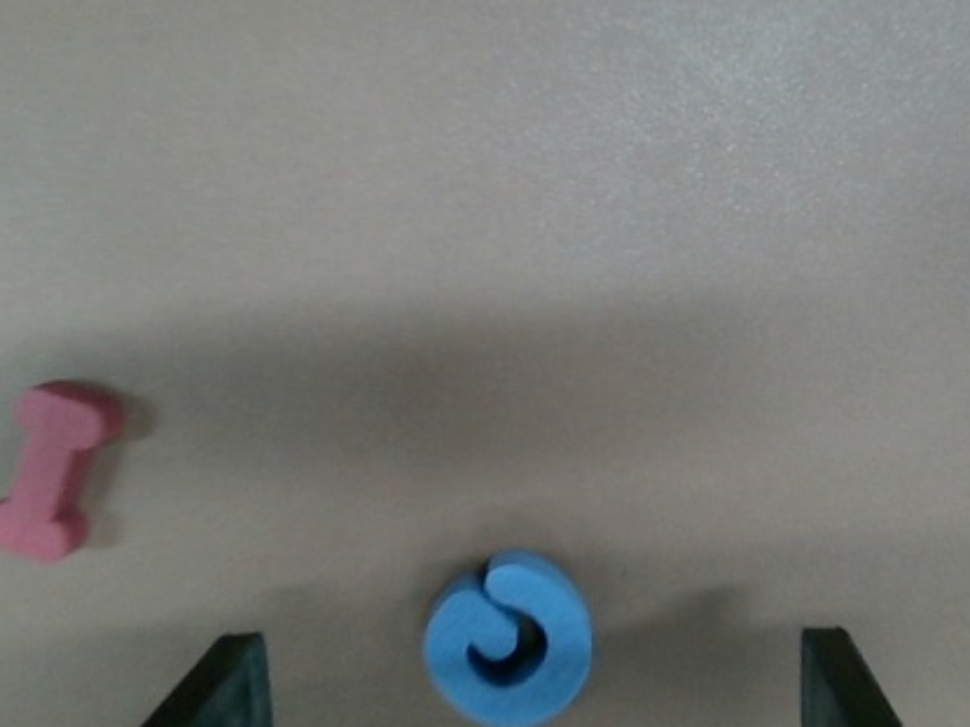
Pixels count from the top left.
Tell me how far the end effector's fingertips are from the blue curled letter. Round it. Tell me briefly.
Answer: About 1 cm.
